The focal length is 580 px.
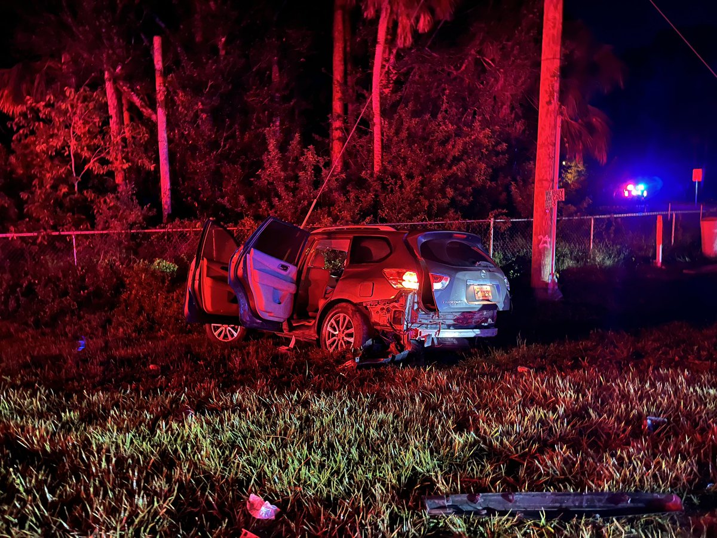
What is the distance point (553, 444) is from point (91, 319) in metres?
7.94

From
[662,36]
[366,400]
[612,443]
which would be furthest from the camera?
[662,36]

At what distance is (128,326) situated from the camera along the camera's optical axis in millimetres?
9070

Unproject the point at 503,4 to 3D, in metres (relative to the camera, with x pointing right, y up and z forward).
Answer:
(4.32, 7.86, 17.23)

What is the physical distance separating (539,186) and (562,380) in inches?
227

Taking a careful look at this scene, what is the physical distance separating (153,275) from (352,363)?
601 centimetres

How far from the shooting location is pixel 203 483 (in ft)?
11.6

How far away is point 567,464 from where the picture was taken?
3781 mm

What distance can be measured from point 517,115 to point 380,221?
721 centimetres

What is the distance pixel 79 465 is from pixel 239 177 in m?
13.4

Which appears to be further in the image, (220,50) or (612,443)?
(220,50)

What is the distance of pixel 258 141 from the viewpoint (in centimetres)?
1778

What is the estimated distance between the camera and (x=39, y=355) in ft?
24.0

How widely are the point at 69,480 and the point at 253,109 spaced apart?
51.8ft

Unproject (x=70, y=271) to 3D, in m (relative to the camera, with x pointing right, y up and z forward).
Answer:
(-5.67, -0.04, 11.41)

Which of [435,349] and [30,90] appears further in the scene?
[30,90]

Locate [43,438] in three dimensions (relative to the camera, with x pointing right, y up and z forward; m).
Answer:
(-2.28, -1.23, 4.21)

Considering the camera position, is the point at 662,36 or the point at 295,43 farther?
the point at 662,36

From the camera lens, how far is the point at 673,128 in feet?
153

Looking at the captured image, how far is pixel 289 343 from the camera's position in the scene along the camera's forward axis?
8047 mm

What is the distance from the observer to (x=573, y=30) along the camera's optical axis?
58.2 ft

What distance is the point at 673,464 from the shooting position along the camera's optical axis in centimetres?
370

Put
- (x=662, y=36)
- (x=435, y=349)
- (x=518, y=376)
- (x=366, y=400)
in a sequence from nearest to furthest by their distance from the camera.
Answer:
(x=366, y=400)
(x=518, y=376)
(x=435, y=349)
(x=662, y=36)
